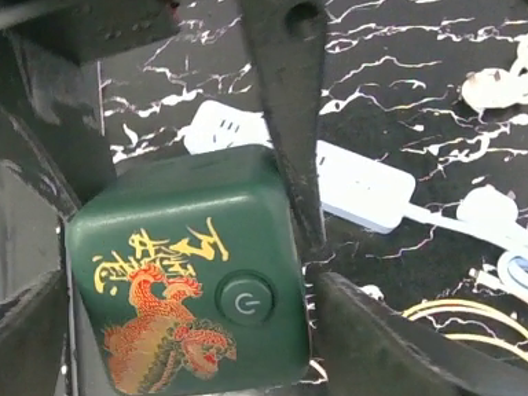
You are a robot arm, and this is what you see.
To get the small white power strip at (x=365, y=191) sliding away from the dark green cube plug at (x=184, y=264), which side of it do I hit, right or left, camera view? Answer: Left
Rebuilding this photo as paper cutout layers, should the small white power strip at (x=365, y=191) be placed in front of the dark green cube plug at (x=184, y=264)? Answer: No
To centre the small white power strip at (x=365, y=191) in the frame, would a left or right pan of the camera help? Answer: Right
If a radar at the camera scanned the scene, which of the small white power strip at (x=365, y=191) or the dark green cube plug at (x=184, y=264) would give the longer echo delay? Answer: The small white power strip
